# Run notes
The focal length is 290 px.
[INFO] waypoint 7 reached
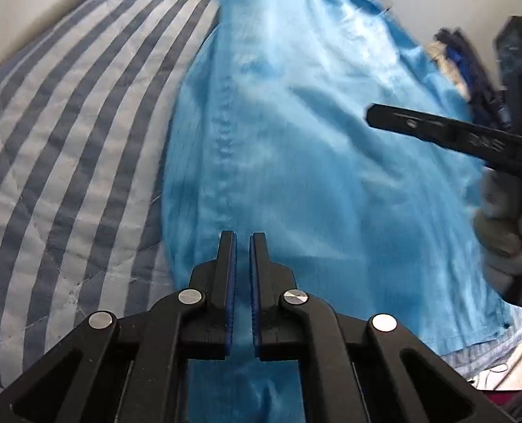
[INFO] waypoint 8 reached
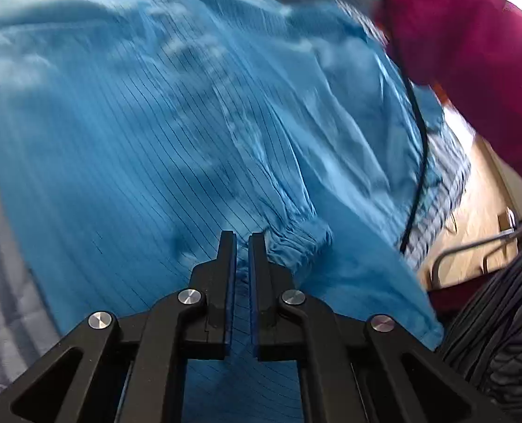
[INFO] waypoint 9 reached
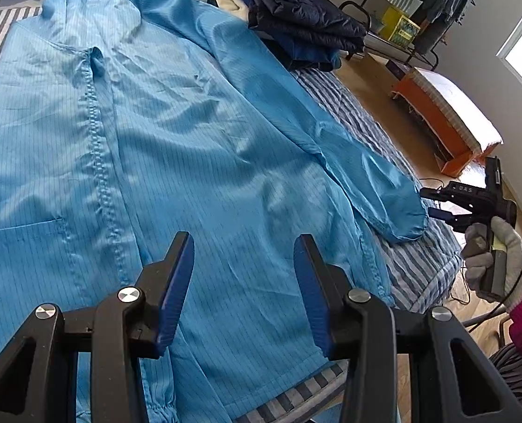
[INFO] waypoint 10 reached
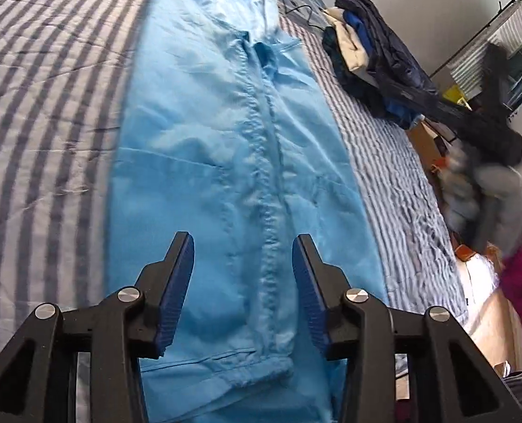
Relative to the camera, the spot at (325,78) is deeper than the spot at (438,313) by 531 mm.
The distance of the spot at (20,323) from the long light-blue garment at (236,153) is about 256 mm.
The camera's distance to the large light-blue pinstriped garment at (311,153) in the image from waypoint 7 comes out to 207 mm.
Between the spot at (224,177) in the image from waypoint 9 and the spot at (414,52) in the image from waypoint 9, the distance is 3024 mm.
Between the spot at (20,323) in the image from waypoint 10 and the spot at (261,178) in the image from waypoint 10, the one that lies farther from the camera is the spot at (261,178) in the image from waypoint 10.
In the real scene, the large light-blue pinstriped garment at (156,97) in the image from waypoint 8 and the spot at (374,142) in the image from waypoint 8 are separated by 229 mm, point to point.
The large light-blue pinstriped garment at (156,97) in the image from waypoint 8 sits 149 mm from the camera.
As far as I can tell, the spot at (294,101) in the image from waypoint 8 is 244 mm from the camera.
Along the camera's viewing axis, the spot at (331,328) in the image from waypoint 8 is 73 mm out.
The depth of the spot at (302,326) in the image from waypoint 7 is 79 mm.
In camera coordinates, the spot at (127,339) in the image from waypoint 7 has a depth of 69 mm.
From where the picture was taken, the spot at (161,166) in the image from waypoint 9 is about 302 mm away.
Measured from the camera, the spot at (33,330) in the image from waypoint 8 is 95 mm away.
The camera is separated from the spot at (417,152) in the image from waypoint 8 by 306 mm.
